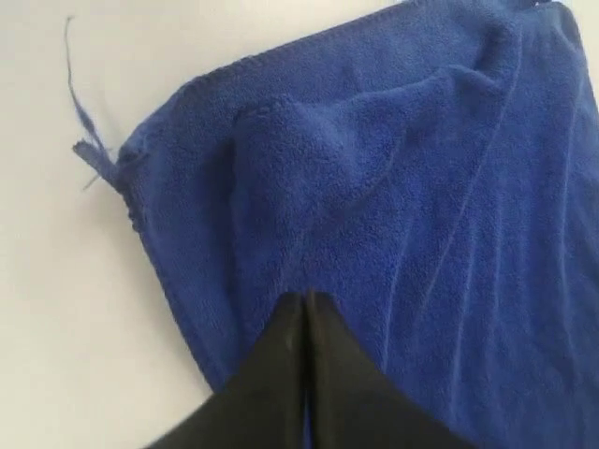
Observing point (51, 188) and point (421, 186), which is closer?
point (51, 188)

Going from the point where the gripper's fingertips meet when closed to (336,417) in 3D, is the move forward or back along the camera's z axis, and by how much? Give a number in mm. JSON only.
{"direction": "back", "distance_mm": 54}

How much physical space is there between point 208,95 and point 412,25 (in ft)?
0.423

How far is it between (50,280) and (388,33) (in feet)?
0.661

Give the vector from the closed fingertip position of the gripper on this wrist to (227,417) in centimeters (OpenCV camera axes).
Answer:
(-1.2, -0.2, -5.4)

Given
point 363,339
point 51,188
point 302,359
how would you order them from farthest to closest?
1. point 363,339
2. point 51,188
3. point 302,359

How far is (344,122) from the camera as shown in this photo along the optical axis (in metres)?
0.225

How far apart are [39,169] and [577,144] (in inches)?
12.18

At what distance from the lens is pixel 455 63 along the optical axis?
269mm

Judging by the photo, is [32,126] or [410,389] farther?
[410,389]

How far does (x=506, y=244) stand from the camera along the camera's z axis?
0.263m

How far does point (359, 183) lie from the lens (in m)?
0.225

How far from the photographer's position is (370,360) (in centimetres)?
8.5

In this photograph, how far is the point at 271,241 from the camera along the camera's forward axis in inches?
7.75

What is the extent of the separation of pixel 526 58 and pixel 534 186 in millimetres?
81

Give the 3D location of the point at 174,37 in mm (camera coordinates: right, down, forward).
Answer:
(-54, -72, 202)

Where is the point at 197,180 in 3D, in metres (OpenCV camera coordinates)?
(-0.042, -0.010, 0.193)

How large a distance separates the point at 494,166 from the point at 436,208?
52 mm

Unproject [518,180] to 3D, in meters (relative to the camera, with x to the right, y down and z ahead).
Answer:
(0.130, -0.014, 0.275)

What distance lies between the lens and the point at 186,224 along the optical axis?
0.622ft

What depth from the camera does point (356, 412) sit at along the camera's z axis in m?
0.067

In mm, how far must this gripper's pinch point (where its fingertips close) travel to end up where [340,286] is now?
95

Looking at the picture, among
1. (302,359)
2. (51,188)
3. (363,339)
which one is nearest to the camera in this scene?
(302,359)

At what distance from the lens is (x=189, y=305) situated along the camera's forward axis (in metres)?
0.185

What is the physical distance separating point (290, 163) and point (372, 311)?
8.2 centimetres

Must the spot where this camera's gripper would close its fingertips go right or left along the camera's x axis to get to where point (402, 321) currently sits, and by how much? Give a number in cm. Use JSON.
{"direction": "right", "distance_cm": 5.0}

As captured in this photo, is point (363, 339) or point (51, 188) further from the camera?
point (363, 339)
